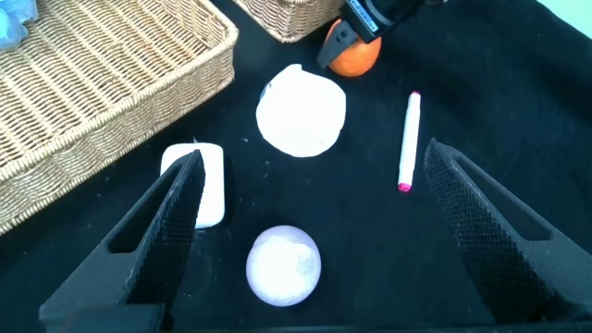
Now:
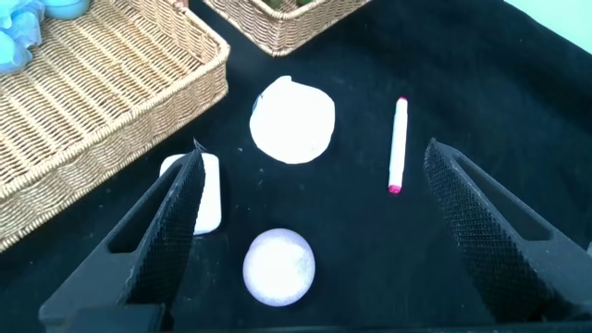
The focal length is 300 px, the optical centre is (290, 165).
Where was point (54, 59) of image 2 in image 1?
[51, 36]
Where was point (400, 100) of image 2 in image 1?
[413, 94]
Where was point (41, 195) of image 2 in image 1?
[35, 183]
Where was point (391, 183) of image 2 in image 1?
[401, 181]
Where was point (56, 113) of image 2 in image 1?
[53, 94]
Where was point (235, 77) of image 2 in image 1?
[242, 63]
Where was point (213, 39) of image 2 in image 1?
[220, 21]
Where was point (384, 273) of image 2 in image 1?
[390, 274]
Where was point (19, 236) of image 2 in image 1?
[13, 224]
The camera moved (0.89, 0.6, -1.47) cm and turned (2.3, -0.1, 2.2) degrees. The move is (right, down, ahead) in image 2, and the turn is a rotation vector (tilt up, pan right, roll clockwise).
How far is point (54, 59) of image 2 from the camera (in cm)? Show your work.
Same point in image 1: (51, 36)
Lens distortion: small
Corrected for the turn = (51, 36) rotated by (-2.3, 0.1, -2.2) degrees = (51, 59)
Parallax in x = 51 - 54 = -3 px, too small to triangulate
Estimated depth ~ 36.5 cm
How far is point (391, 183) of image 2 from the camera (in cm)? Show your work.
Same point in image 1: (401, 181)
Lens distortion: small
Corrected for the turn = (401, 181) rotated by (-2.3, 0.1, -2.2) degrees = (403, 189)
Parallax in x = 403 - 391 = 12 px
Pixels from centre = 403 - 290 = 113 px
Depth = (focal length * move right - pixels from centre * move ahead) / parallax = (300 * 0.89 - 113 * (-1.47)) / 12 = (267 - (-166.11)) / 12 = 433.11 / 12 = 36.1 cm
